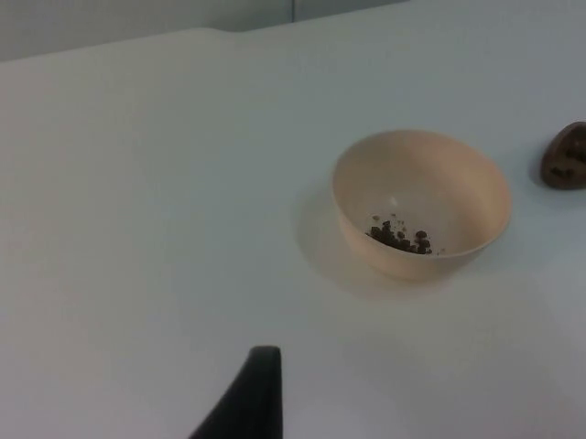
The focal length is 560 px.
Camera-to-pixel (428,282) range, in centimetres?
Pixel (428,282) sits about 47.8 cm away.
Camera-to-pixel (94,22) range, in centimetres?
Pixel (94,22) sits about 67.1 cm away.
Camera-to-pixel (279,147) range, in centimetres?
Pixel (279,147) sits about 58.5 cm away.
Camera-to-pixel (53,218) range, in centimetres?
Pixel (53,218) sits about 51.1 cm away.
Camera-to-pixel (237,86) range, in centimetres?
Pixel (237,86) sits about 65.3 cm away.
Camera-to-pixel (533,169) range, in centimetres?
Pixel (533,169) sits about 57.4 cm away.
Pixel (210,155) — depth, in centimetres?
I'd estimate 57.4 cm.
